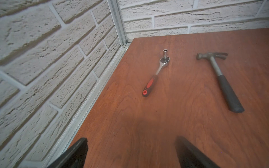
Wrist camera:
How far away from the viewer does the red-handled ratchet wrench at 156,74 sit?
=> Estimated at 26.8 centimetres.
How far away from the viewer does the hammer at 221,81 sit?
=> Estimated at 20.7 centimetres.
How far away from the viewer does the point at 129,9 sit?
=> Estimated at 41.5 centimetres.
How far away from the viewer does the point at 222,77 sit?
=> Estimated at 20.9 centimetres.
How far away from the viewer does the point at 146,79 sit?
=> Estimated at 27.8 centimetres.
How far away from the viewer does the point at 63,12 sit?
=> Estimated at 23.8 centimetres.
